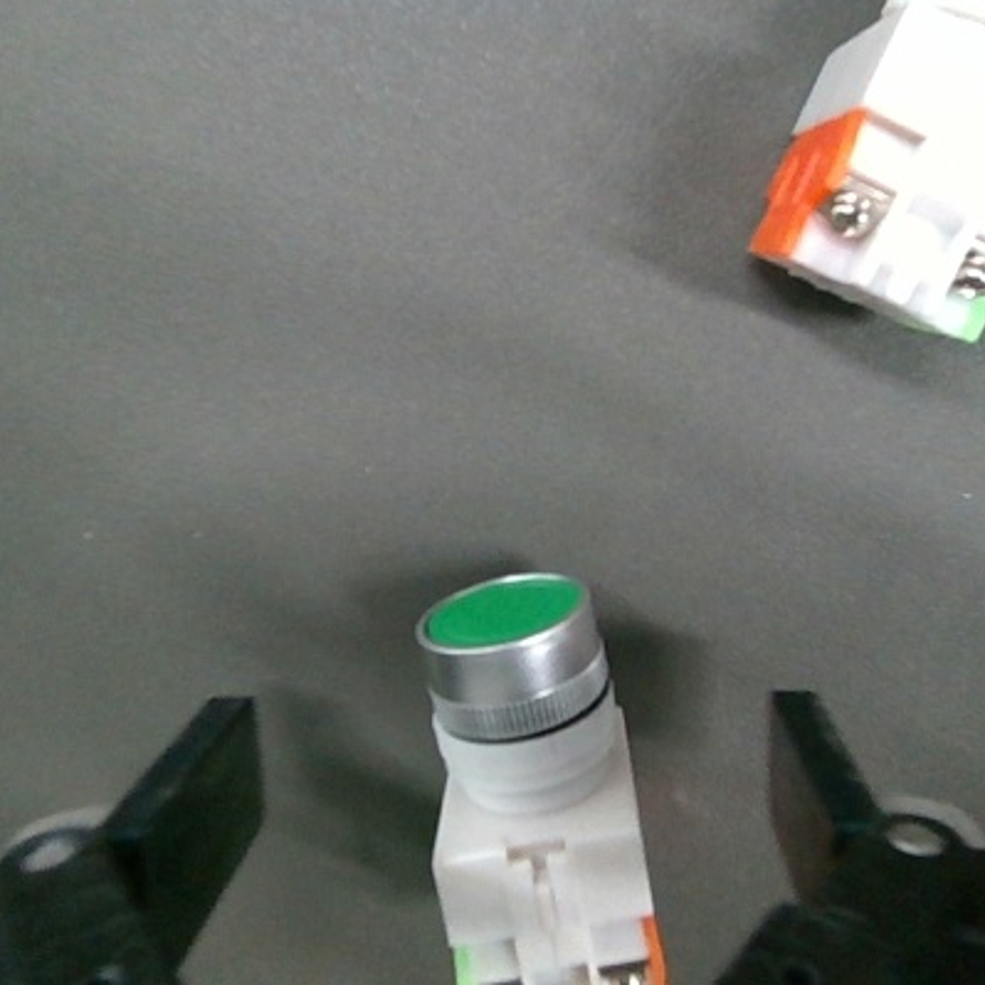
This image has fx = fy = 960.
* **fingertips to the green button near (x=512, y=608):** 4 cm
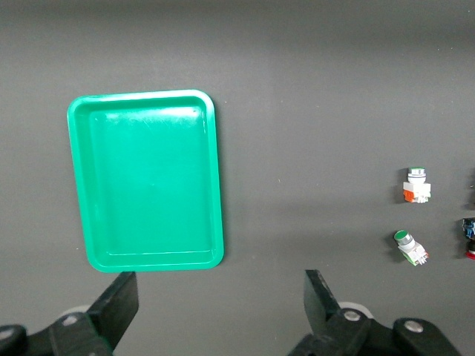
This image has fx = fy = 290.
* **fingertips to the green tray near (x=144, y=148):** 43 cm
